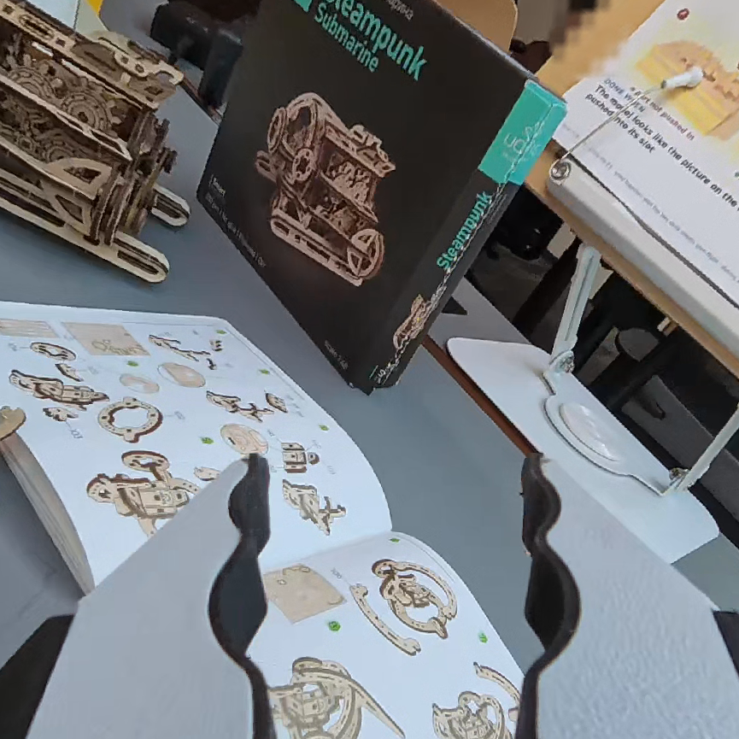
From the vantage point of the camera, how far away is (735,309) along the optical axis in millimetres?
366

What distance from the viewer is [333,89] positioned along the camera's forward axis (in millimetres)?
404

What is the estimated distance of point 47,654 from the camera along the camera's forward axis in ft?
0.27

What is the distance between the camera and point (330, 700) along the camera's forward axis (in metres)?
0.20

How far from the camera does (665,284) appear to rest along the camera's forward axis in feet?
1.31

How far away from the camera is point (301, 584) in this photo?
0.791ft

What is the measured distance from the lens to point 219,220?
0.48m

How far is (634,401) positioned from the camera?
1.30 m

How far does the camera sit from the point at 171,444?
25.7cm
